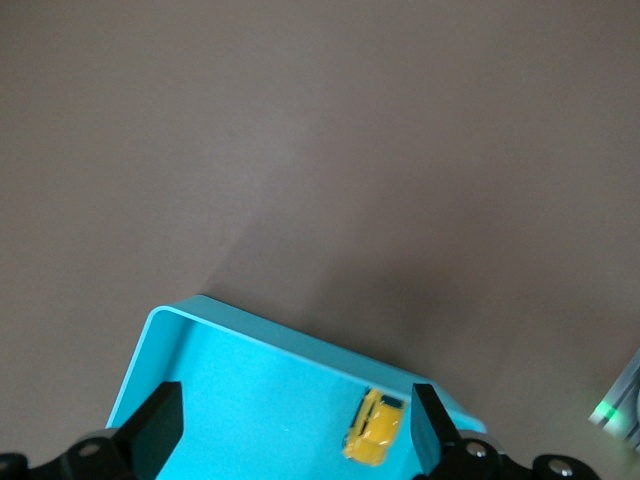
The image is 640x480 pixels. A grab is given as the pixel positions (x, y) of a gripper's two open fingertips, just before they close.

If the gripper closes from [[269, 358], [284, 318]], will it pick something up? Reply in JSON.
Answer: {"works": true}

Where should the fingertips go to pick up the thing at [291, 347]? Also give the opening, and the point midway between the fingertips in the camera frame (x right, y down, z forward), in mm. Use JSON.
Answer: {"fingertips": [[267, 353], [291, 325]], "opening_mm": 35, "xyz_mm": [-40, 87, 353]}

